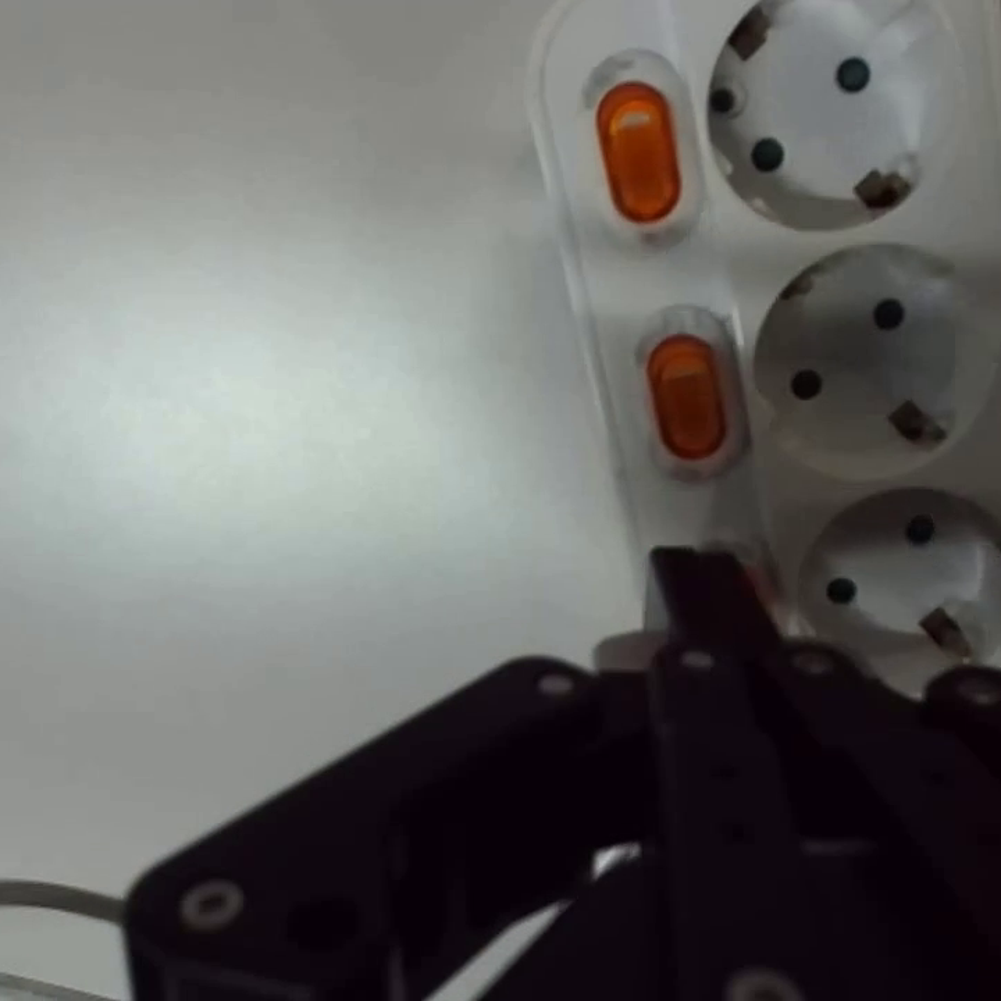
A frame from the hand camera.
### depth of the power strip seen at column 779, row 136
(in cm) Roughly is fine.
approximately 18 cm

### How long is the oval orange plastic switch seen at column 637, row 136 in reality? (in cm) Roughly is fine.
approximately 2 cm

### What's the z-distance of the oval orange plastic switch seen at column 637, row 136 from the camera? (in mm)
approximately 167 mm

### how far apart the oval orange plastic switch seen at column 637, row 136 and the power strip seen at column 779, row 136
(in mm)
approximately 30 mm

